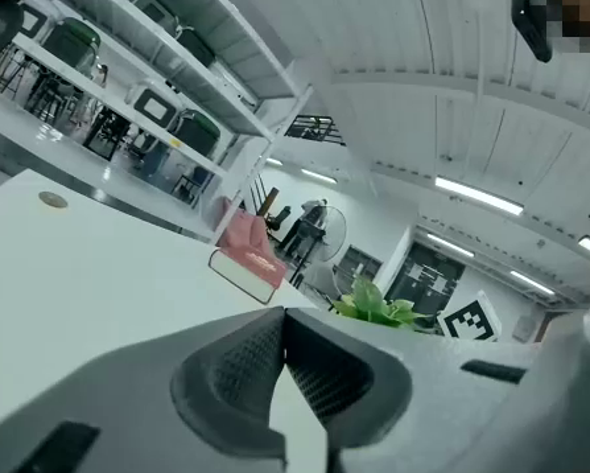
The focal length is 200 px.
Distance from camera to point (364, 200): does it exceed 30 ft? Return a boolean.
False

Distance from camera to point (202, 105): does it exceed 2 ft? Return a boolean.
True

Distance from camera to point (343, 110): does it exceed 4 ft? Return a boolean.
True

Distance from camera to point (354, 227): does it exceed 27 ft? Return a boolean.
False

